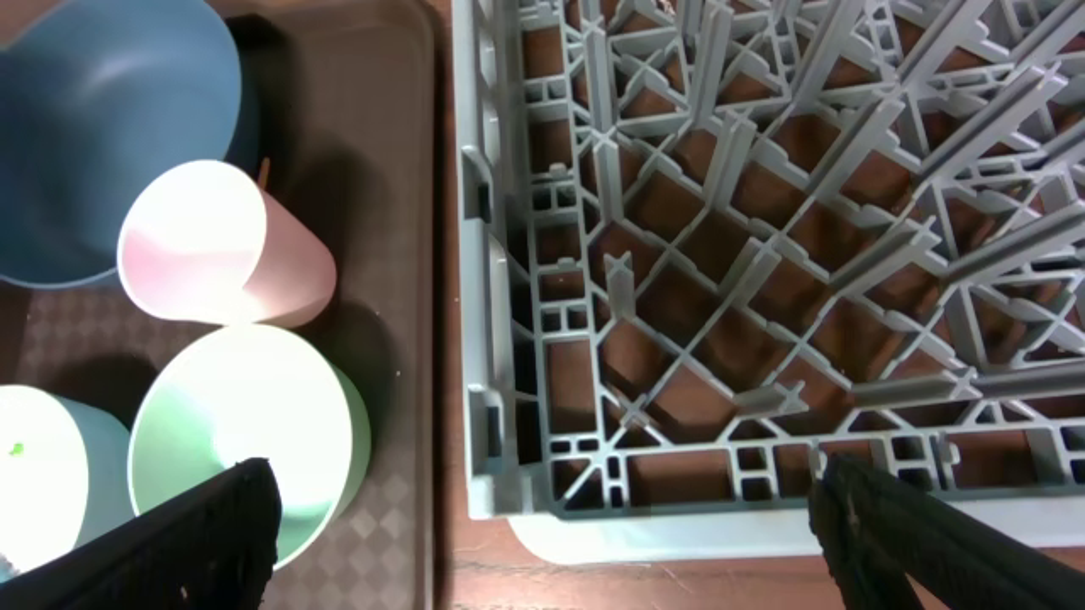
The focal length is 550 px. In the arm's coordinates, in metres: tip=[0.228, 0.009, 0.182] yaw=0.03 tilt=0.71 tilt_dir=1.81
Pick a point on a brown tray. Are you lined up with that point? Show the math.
Brown tray: at (416, 341)
Going straight down, the gripper lands at: (604, 470)
Offset right in the picture ≈ -0.104 m
Offset up in the picture ≈ 0.068 m
Picture right, in the arm's axes = (cos(yaw), sin(yaw)) = (cos(0.03), sin(0.03)) = (1.000, 0.030)
Picture up, in the arm's axes = (-sin(yaw), cos(yaw)) = (-0.030, 1.000)
Move = offset right · picture right + offset up · picture up = -0.104 · (1.000, 0.030) + 0.068 · (-0.030, 1.000) = (-0.106, 0.065) m
New position = tip + move = (0.228, 0.009) + (-0.106, 0.065) = (0.122, 0.074) m
Distance to move = √((-0.106)² + 0.065²) = 0.124 m
Lined up (within 0.02 m)? 0.124 ≥ 0.02, so no
